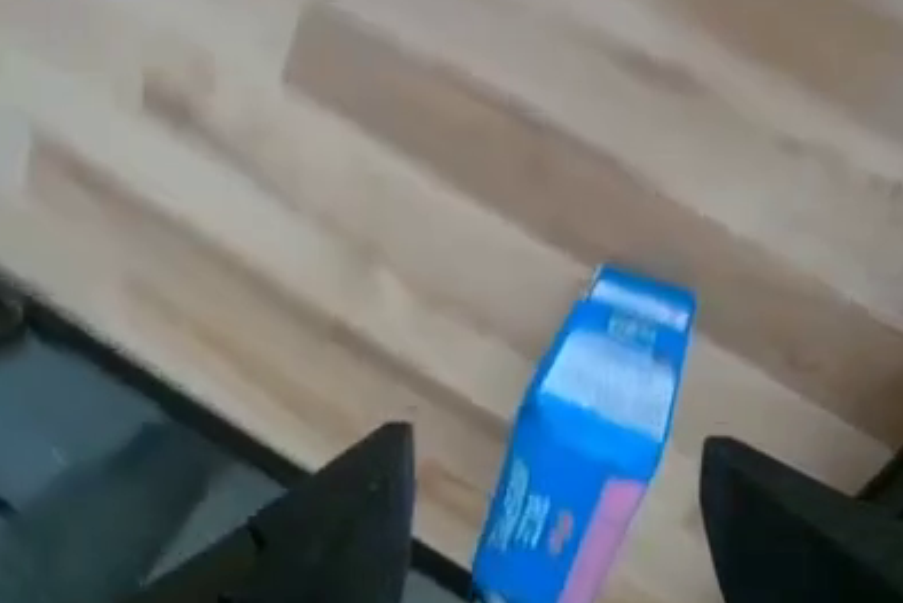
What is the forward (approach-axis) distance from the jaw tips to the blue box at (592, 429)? Looking down the gripper's axis, the fingertips are behind the blue box at (592, 429) by 8.8 cm.
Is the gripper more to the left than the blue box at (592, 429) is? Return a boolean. true
